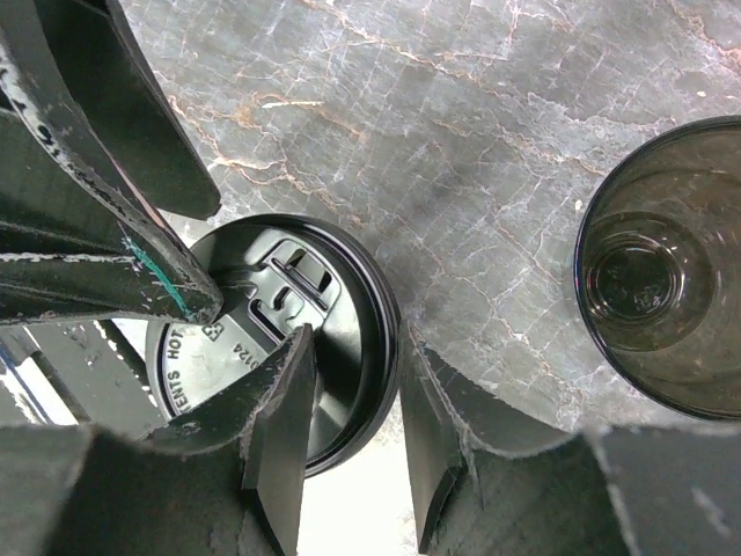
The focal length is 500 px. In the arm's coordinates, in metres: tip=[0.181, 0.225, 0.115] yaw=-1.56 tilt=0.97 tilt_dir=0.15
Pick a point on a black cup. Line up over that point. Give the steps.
Black cup: pixel (712, 271)
Going straight down, the gripper lands at: (358, 335)
Offset right in the picture ≈ 0.140 m
Offset up in the picture ≈ 0.025 m
Picture right, in the arm's axes = (cos(yaw), sin(yaw)) = (cos(-1.56), sin(-1.56)) = (0.011, -1.000)
Picture up, in the arm's axes = (-sin(yaw), cos(yaw)) = (1.000, 0.011)
Move = offset right × picture right + offset up × picture up = 0.140 × (0.011, -1.000) + 0.025 × (1.000, 0.011) = (0.027, -0.140) m
Target = tip + move = (0.181, 0.225) + (0.027, -0.140) = (0.208, 0.085) m
Length of the move = √(0.027² + (-0.140)²) = 0.143 m
Lined up before moving (within 0.02 m)? 0.143 ≥ 0.02, so no
